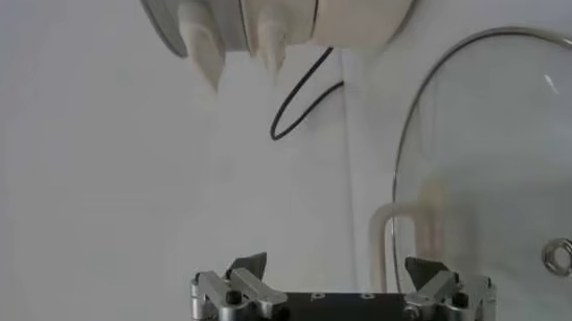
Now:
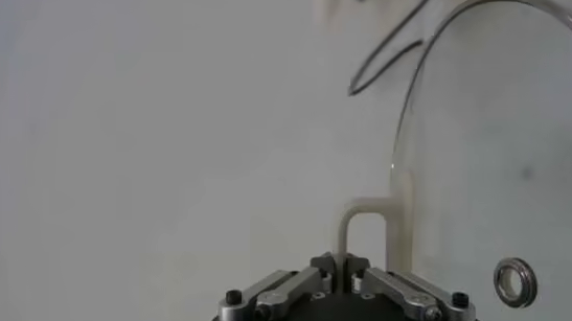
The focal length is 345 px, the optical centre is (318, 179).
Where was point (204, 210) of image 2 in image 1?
[130, 265]
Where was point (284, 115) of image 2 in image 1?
[209, 163]
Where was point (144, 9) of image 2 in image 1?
[61, 70]
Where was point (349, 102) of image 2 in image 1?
[273, 146]
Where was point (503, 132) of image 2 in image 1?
[393, 169]
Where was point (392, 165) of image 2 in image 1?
[319, 203]
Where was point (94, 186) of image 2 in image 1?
[9, 251]
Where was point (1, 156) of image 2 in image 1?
out of view
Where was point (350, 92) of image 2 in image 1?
[273, 137]
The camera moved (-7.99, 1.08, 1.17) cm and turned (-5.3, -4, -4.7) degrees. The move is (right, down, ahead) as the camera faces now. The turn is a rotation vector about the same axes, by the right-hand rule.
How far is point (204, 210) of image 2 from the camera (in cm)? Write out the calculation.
Same point in image 1: (130, 265)
Lens distortion: small
Corrected for the turn = (130, 265) rotated by (5.3, 4, 4.7) degrees = (158, 216)
Shift in x = 158 - 204 = -46 px
Pixels from centre = 158 - 318 = -160 px
Depth = (focal length * move right - pixels from centre * move ahead) / shift = (345 * (-7.99) - (-160) * 1.17) / (-46) = (-2756.55 - (-187.2)) / (-46) = -2569.35 / (-46) = 55.9 cm
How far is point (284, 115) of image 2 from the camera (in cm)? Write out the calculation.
Same point in image 1: (209, 163)
Lens distortion: small
Corrected for the turn = (209, 163) rotated by (5.3, 4, 4.7) degrees = (237, 124)
Shift in x = 237 - 284 = -47 px
Pixels from centre = 237 - 318 = -81 px
Depth = (focal length * move right - pixels from centre * move ahead) / shift = (345 * (-7.99) - (-81) * 1.17) / (-47) = (-2756.55 - (-94.77)) / (-47) = -2661.78 / (-47) = 56.6 cm
